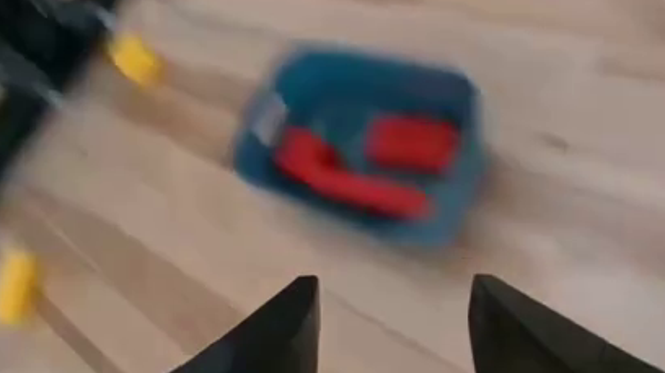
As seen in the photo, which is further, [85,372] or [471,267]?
[85,372]

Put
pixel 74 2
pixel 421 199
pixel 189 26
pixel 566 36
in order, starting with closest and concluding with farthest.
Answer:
1. pixel 421 199
2. pixel 566 36
3. pixel 189 26
4. pixel 74 2

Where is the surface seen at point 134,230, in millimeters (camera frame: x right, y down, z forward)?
(-178, 40, 477)

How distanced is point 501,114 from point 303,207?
0.154m

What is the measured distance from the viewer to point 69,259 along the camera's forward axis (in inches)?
19.88

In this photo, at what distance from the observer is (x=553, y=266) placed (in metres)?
0.295

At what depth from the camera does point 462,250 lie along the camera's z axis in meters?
0.324

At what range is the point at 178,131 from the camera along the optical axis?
502mm

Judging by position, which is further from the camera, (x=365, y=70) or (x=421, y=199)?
(x=365, y=70)

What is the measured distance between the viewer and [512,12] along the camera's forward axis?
1.229 feet

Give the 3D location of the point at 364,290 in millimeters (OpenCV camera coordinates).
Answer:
(21, 69, 345)

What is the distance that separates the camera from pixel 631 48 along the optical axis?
32.3cm

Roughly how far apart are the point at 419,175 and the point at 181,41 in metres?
0.328

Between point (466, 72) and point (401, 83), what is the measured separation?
0.183ft

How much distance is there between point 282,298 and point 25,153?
63.5 centimetres

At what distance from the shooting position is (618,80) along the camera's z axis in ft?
1.045

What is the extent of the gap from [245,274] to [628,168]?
26.6cm

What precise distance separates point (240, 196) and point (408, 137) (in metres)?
0.152

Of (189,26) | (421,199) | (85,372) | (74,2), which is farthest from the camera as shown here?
(74,2)

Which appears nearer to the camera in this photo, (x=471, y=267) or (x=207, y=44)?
(x=471, y=267)

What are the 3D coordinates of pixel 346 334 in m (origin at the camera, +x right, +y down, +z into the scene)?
(0.009, 0.096, 0.339)

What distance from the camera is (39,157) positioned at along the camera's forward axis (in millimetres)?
602

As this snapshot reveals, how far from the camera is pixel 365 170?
37.8cm
